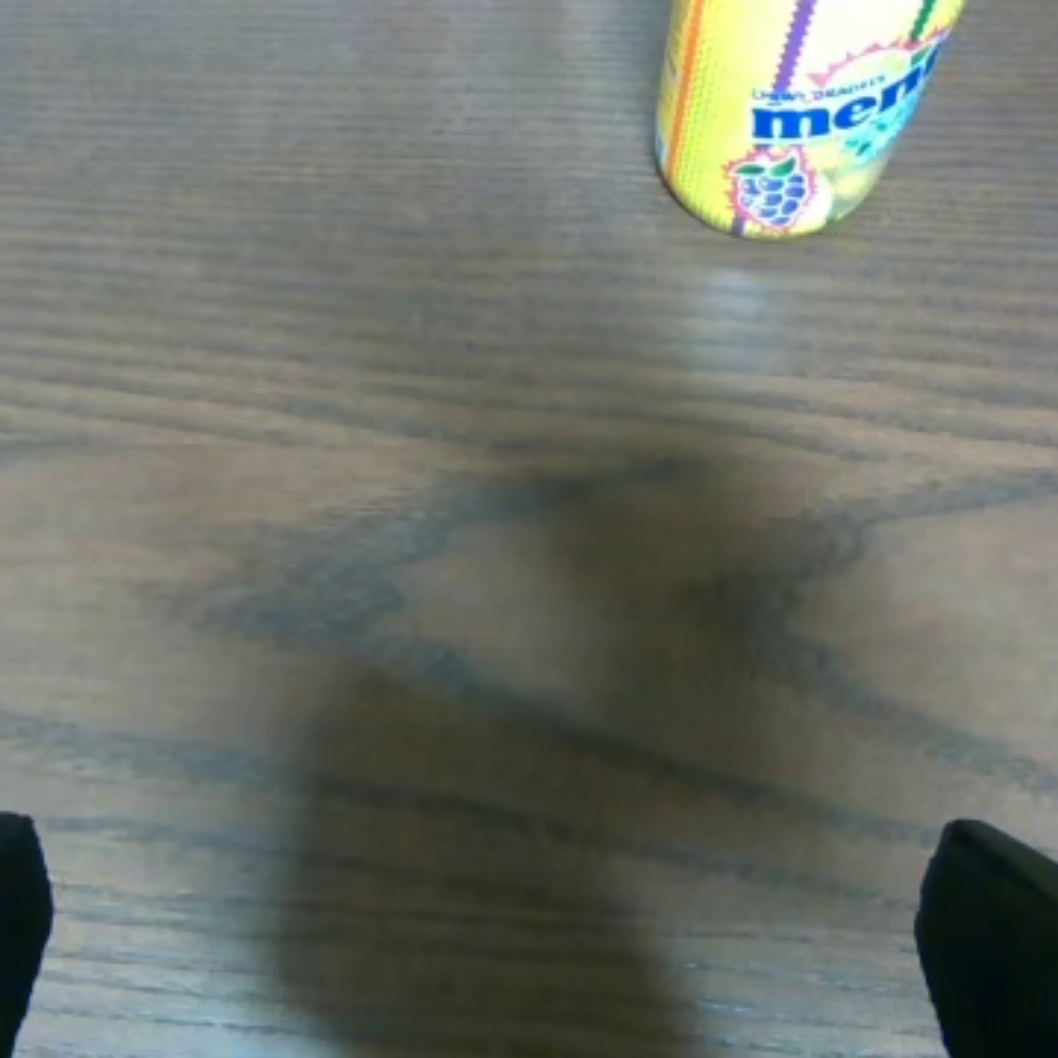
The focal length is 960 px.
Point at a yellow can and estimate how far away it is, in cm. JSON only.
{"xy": [797, 74], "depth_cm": 18.6}
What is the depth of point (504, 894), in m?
0.185
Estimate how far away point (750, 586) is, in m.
0.204
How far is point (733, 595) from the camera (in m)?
0.203
